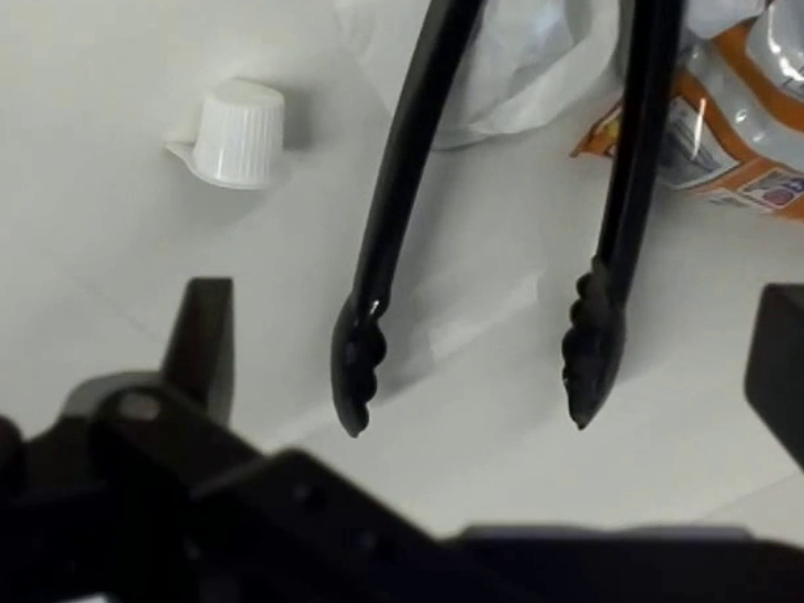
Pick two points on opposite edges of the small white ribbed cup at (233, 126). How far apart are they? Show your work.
Real span ~ 3.6 cm
Edges: (219, 186), (245, 81)
Span in pixels = sqrt((245 - 219)**2 + (186 - 81)**2) = 108 px
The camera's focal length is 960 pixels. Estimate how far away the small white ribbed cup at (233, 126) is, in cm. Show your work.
Distance from the camera = focal length * real span / span in pixels = 960 * 3.6 / 108 = 32.0 cm
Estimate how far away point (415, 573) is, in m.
0.081
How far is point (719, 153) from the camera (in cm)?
32.1
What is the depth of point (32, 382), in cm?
41.4
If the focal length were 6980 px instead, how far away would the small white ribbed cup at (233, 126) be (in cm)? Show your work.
Distance from the camera = focal length * real span / span in pixels = 6980 * 3.6 / 108 = 232.7 cm
